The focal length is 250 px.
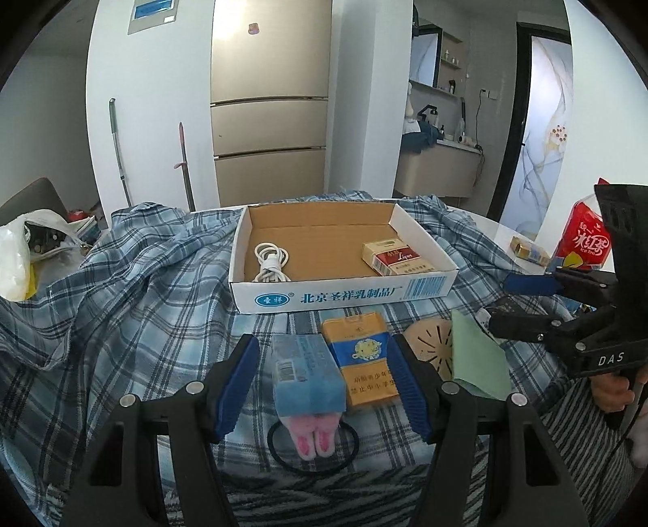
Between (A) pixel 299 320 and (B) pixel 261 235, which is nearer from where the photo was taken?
(A) pixel 299 320

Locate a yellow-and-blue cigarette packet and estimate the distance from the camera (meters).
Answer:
(365, 361), 0.181 meters

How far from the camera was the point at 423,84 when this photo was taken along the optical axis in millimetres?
1385

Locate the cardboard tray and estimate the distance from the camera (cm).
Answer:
(344,294), 23.6 cm

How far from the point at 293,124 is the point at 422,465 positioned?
3.872ft

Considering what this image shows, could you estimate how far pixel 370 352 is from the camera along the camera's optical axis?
188 mm

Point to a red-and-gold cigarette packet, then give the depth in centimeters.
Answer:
(395, 258), 28.7 centimeters

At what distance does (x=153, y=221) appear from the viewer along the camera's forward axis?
0.35 m

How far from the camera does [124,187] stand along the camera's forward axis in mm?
1176

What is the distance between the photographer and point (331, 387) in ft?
0.43

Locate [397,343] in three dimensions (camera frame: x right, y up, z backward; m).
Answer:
(0.032, -0.030, -0.100)

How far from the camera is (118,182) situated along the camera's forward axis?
1138mm

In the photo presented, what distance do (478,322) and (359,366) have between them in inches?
6.38

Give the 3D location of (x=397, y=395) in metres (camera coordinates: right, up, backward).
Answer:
(0.052, -0.088, -0.158)

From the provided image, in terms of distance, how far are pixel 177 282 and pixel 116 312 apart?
0.09 m

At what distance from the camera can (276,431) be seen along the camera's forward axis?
5.71 inches

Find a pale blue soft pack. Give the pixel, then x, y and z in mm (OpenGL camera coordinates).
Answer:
[306,373], at (-11, -59, -139)

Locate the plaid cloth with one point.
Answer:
[134, 308]

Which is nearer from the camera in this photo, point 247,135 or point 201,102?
point 247,135

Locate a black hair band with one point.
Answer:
[356, 446]

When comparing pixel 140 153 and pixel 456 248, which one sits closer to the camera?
pixel 456 248

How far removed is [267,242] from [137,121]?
60.19 inches

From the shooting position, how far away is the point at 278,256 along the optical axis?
11.68 inches
